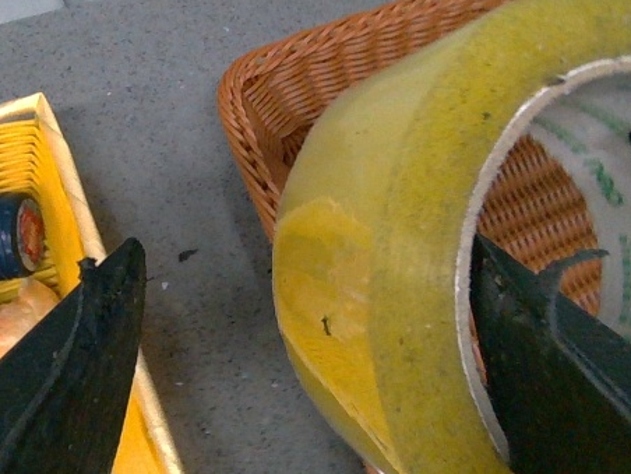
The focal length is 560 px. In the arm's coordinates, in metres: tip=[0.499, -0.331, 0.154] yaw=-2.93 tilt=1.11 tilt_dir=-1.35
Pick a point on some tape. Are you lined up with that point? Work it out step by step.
Tape: at (395, 167)
Where the gripper would land if lowered vertically: (301, 263)
Gap right in the picture ~ 0.012 m
Gap up in the picture ~ 0.005 m
Picture right, in the arm's axes = (cos(yaw), sin(yaw)) = (cos(-2.93), sin(-2.93)) = (-0.978, -0.210)
Picture up, in the arm's axes = (-sin(yaw), cos(yaw)) = (0.210, -0.978)
Move = gap right * picture right + gap up * picture up = 0.012 * (-0.978, -0.210) + 0.005 * (0.210, -0.978) = (-0.011, -0.007) m
Goal = tip + move = (0.499, -0.331) + (-0.011, -0.007) = (0.488, -0.338) m
Distance to move = sqrt((-0.011)**2 + (-0.007)**2) = 0.013 m
Lined up (within 0.02 m)? 0.013 < 0.02, so yes
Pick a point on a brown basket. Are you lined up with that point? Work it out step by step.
Brown basket: at (275, 91)
Where the gripper would land if lowered vertically: (301, 263)
Gap right in the picture ~ 0.009 m, ignoring height (the point only appears left of the landing spot because of the viewpoint)
Gap up in the picture ~ 0.178 m
Picture right, in the arm's axes = (cos(yaw), sin(yaw)) = (cos(-2.93), sin(-2.93)) = (-0.978, -0.210)
Picture up, in the arm's axes = (-sin(yaw), cos(yaw)) = (0.210, -0.978)
Move = gap right * picture right + gap up * picture up = 0.009 * (-0.978, -0.210) + 0.178 * (0.210, -0.978) = (0.029, -0.176) m
Goal = tip + move = (0.499, -0.331) + (0.029, -0.176) = (0.528, -0.507) m
Distance to move = sqrt(0.029**2 + (-0.176)**2) = 0.178 m
Lined up (within 0.02 m)? 0.178 >= 0.02, so no
